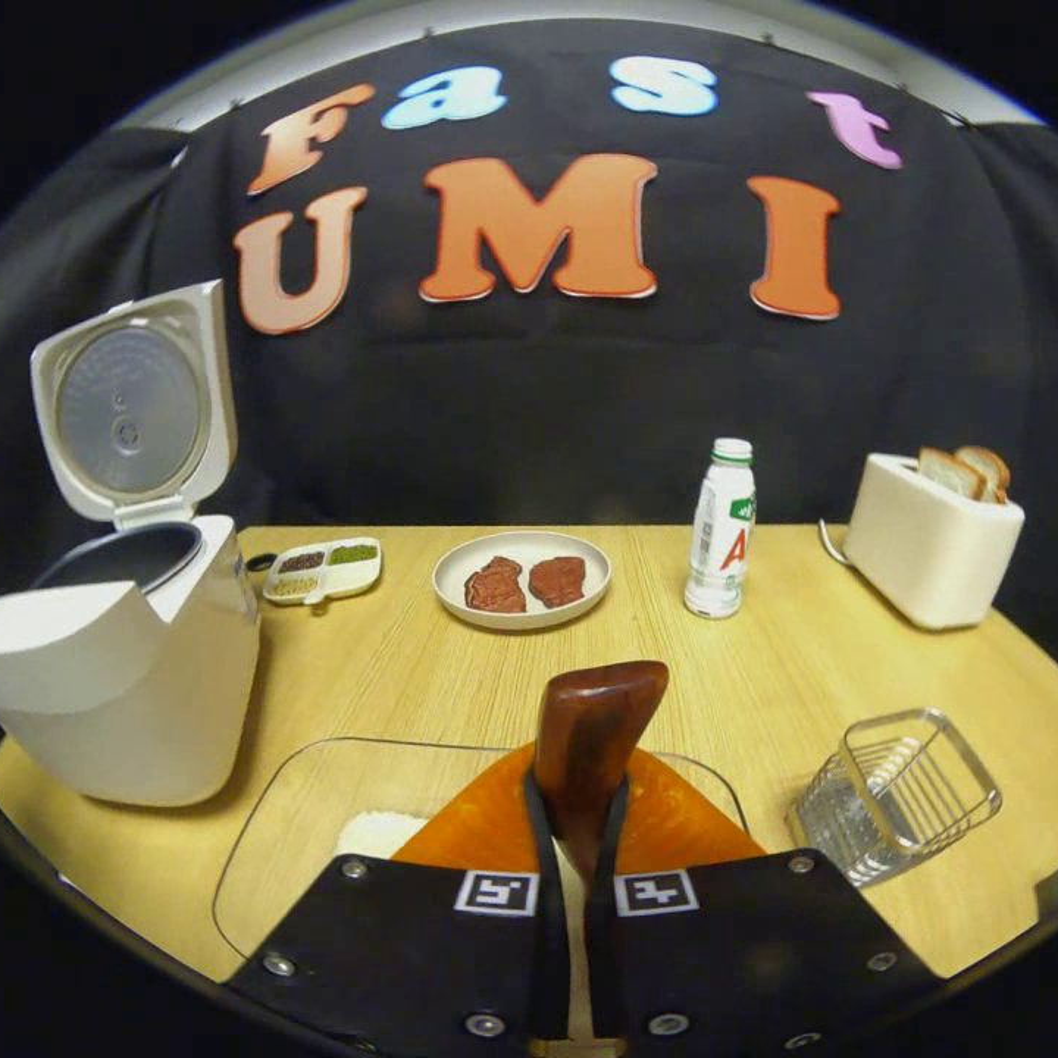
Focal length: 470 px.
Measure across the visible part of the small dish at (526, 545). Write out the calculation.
True size ≈ 20.6 cm
Edges: (434, 580), (609, 580)
Size in the image = 609 − 434 = 175 px
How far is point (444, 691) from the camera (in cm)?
37.0
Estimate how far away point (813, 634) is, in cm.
42.0
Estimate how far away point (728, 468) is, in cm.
40.7
